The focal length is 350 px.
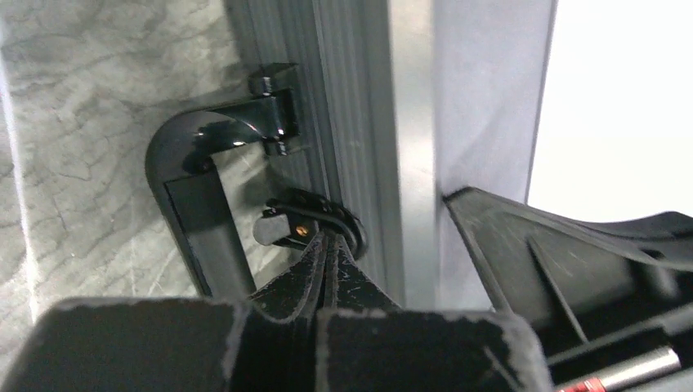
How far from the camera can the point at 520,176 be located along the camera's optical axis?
0.885 ft

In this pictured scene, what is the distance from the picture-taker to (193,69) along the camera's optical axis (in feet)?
0.51

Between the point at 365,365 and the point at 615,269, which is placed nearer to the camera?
the point at 365,365

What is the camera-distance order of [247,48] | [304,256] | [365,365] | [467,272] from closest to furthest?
[365,365]
[304,256]
[247,48]
[467,272]

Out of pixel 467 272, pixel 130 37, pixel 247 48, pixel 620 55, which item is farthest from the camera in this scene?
pixel 620 55

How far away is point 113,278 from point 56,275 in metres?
0.02

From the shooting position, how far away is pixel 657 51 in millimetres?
271

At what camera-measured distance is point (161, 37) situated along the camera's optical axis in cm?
14.3

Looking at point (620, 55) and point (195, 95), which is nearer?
point (195, 95)

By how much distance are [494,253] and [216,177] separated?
124mm

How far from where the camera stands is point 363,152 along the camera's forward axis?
0.471ft

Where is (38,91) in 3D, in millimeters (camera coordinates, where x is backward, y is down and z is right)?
(-117, -36, -103)

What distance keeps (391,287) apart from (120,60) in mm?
151

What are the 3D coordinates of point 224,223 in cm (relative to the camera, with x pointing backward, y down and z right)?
(-16.1, 1.1, -5.5)

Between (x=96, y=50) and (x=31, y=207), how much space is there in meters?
0.06

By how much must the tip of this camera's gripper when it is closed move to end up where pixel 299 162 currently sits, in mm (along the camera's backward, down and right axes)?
(-23, -35, -16)

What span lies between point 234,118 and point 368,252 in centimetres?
8.7

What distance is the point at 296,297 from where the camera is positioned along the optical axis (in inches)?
3.16

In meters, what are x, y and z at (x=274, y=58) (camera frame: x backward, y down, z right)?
(-0.150, -0.060, -0.030)

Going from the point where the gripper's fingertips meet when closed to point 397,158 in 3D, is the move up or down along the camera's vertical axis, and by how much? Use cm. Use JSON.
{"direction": "up", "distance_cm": 3.2}

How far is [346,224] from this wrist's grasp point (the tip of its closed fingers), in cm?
2.0

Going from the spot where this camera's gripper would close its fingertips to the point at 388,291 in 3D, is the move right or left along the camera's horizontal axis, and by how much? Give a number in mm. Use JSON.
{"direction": "right", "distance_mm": 27}

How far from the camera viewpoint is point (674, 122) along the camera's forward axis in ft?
0.95

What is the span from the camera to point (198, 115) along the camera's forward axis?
0.14m

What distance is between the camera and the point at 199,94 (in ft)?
0.53
